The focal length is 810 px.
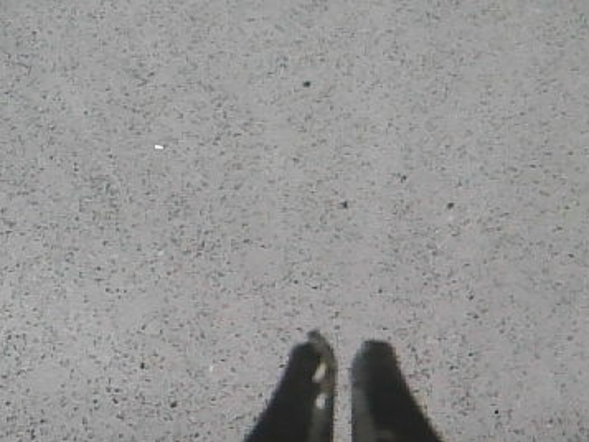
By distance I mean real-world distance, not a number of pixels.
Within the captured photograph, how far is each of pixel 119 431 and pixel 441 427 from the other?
15.6cm

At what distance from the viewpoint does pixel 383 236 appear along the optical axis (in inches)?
17.62

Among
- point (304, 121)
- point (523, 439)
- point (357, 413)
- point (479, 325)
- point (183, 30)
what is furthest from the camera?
point (183, 30)

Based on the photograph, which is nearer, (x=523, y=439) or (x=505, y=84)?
(x=523, y=439)

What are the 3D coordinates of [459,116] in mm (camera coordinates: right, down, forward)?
(100, -64, 483)

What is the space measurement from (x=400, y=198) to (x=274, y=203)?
7.2 cm

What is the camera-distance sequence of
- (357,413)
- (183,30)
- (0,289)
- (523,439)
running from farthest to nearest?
1. (183,30)
2. (0,289)
3. (523,439)
4. (357,413)

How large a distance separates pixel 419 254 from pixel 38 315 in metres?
0.206

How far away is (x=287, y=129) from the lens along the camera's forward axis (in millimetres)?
489

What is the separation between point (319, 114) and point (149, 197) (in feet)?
0.372

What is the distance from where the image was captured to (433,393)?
402mm

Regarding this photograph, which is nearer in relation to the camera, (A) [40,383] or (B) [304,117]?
(A) [40,383]

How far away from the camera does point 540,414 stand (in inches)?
15.46

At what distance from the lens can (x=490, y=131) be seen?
1.564 ft

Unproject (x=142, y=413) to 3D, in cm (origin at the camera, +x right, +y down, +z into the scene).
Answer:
(-7.5, 9.5, 41.0)

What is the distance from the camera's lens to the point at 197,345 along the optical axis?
0.425 metres

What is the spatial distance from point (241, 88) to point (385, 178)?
0.113 meters

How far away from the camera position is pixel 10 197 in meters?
0.481

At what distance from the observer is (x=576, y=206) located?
446 mm

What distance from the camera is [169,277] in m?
0.446

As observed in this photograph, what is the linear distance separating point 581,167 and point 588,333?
102 mm

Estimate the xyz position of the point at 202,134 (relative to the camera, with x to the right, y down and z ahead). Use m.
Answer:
(-0.056, -0.053, 0.493)

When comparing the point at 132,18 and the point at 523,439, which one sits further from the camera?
the point at 132,18
